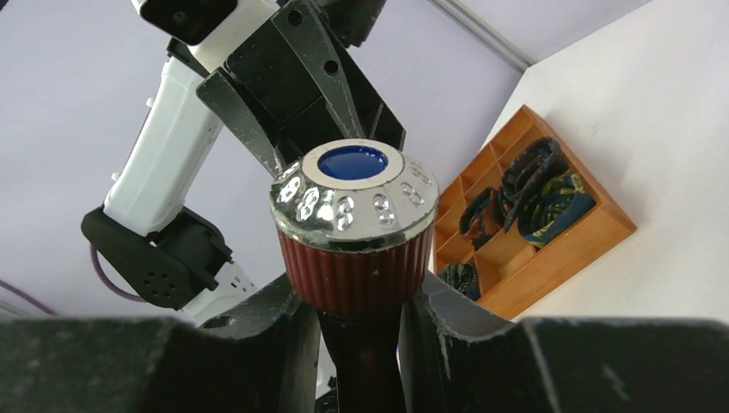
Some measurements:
The width across the round silvery knob works out to 32 mm.
In camera coordinates, the round silvery knob has a depth of 74 mm.
